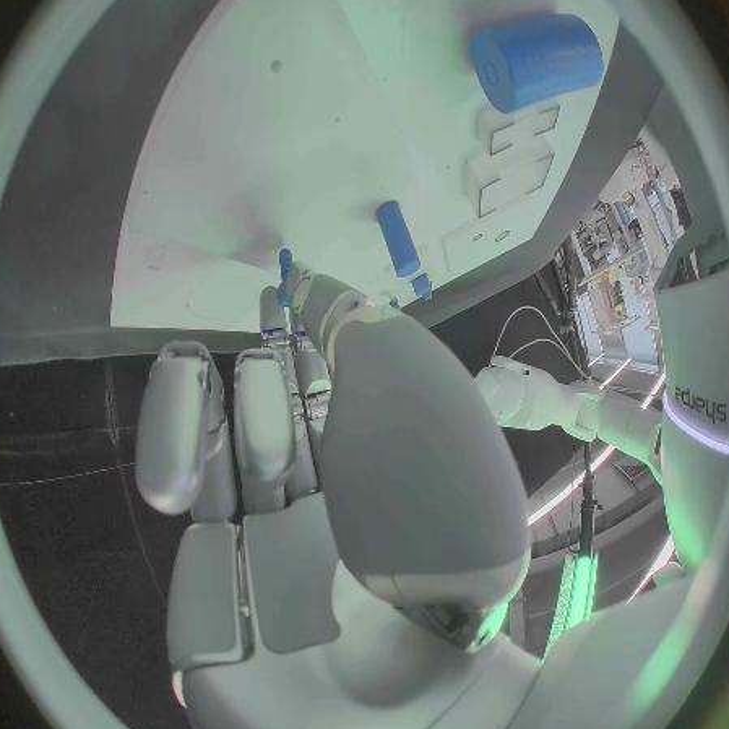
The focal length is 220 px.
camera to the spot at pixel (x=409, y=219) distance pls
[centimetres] 16.3 centimetres
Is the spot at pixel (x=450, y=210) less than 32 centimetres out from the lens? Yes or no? yes
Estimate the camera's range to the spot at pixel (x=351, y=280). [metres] 0.223 metres
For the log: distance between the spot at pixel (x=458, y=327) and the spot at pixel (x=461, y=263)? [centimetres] 47.7 centimetres
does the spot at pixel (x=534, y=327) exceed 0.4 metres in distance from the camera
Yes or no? yes
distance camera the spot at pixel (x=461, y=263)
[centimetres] 28.8 centimetres
